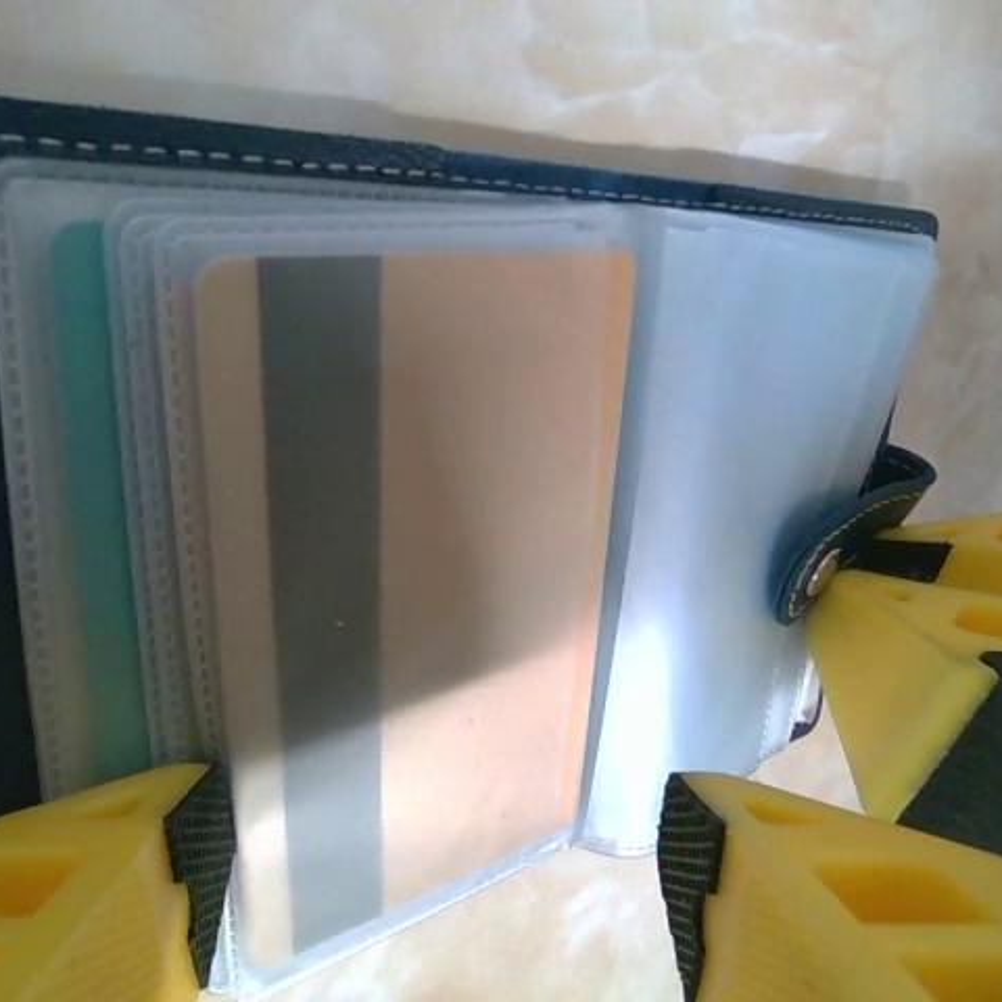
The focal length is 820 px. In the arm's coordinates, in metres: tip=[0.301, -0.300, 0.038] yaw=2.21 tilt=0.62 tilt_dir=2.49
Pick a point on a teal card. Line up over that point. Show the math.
Teal card: pixel (90, 522)
Spot straight below the gripper: (400, 763)
Offset right in the picture ≈ -0.031 m
Offset up in the picture ≈ 0.035 m
Picture right, in the arm's axes = (cos(yaw), sin(yaw)) = (cos(2.21), sin(2.21)) = (-0.597, 0.803)
Picture up, in the arm's axes = (-sin(yaw), cos(yaw)) = (-0.803, -0.597)
Move = offset right · picture right + offset up · picture up = -0.031 · (-0.597, 0.803) + 0.035 · (-0.803, -0.597) = (-0.010, -0.046) m
Goal = tip + move = (0.301, -0.300) + (-0.010, -0.046) = (0.291, -0.346) m
Distance to move = √((-0.010)² + (-0.046)²) = 0.047 m
Lined up already (within 0.02 m)? 0.047 ≥ 0.02, so no
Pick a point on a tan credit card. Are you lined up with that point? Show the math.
Tan credit card: pixel (476, 543)
Spot straight below the gripper: (400, 763)
Offset right in the picture ≈ 0.010 m
Offset up in the picture ≈ 0.027 m
Picture right, in the arm's axes = (cos(yaw), sin(yaw)) = (cos(2.21), sin(2.21)) = (-0.597, 0.803)
Picture up, in the arm's axes = (-sin(yaw), cos(yaw)) = (-0.803, -0.597)
Move = offset right · picture right + offset up · picture up = 0.010 · (-0.597, 0.803) + 0.027 · (-0.803, -0.597) = (-0.028, -0.008) m
Goal = tip + move = (0.301, -0.300) + (-0.028, -0.008) = (0.273, -0.308) m
Distance to move = √((-0.028)² + (-0.008)²) = 0.029 m
Lined up (within 0.02 m)? 0.029 ≥ 0.02, so no
